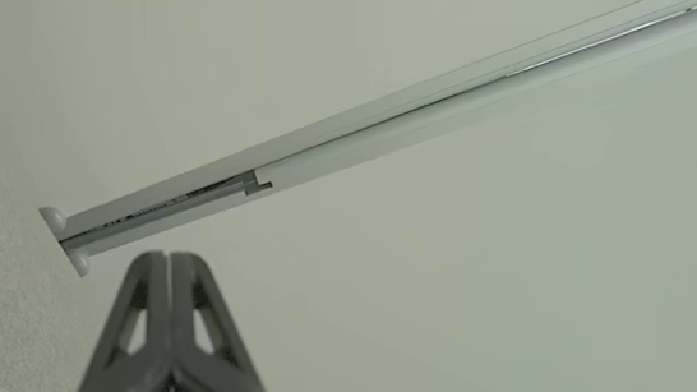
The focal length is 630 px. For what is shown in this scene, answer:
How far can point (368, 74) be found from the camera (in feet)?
2.383

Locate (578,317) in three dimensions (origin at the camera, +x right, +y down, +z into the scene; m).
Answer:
(0.299, 0.163, 0.955)

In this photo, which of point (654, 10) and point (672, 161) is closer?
point (654, 10)

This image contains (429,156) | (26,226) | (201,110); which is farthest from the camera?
(429,156)

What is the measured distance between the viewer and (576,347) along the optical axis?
985mm

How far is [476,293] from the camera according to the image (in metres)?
0.911

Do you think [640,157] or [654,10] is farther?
[640,157]

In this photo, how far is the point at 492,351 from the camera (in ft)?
3.176

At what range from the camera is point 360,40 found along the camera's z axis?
0.704 metres

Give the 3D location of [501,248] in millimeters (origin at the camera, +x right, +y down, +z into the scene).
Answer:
(185, 67, 878)

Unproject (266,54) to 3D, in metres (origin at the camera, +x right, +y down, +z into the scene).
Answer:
(-0.089, -0.154, 0.692)

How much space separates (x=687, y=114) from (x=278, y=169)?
18.18 inches

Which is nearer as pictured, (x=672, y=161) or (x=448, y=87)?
(x=448, y=87)

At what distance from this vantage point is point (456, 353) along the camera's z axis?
95.9cm

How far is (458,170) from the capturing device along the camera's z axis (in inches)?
31.94

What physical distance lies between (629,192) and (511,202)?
0.139m

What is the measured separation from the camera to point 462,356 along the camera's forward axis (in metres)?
0.966

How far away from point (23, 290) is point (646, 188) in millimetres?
770

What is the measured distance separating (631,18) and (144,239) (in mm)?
594

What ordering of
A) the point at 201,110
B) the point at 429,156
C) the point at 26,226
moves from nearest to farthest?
the point at 26,226, the point at 201,110, the point at 429,156

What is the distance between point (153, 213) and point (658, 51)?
588 millimetres

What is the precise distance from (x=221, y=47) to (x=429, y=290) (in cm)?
43.2

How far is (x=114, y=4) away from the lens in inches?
24.83
